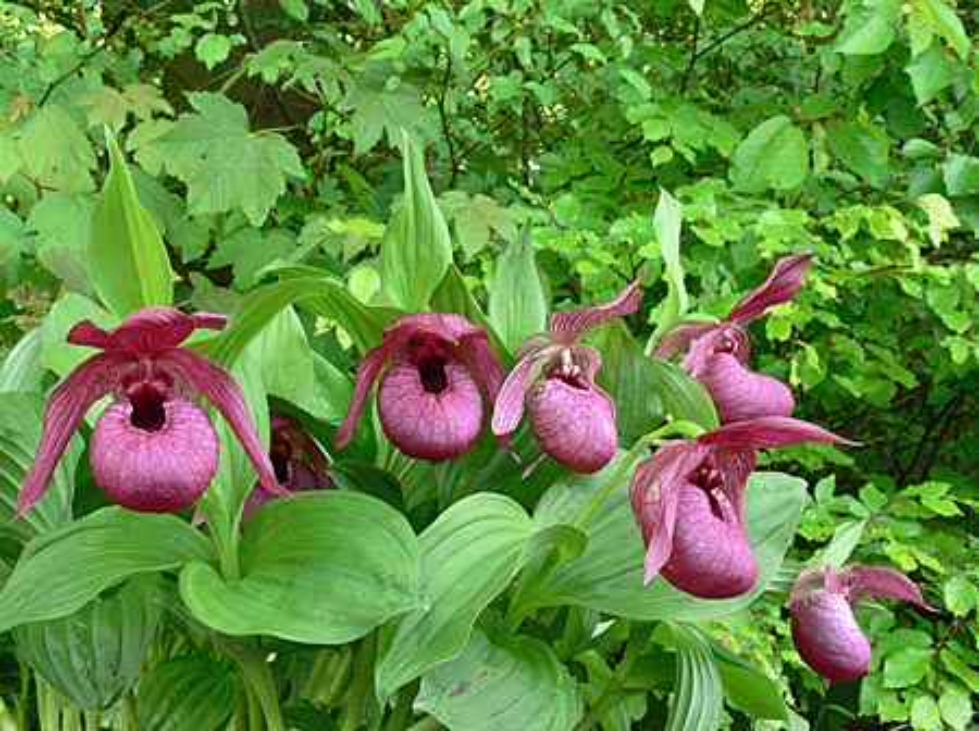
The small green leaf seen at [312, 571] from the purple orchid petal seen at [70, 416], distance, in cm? Around 10.7cm.
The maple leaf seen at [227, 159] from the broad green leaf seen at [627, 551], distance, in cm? Around 79.1cm.
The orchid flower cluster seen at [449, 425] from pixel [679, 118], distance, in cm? Around 85.8cm.
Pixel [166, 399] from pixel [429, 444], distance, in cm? Around 11.2cm.
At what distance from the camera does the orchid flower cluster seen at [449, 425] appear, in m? Estimated at 0.671m.
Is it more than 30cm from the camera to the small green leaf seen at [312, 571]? yep
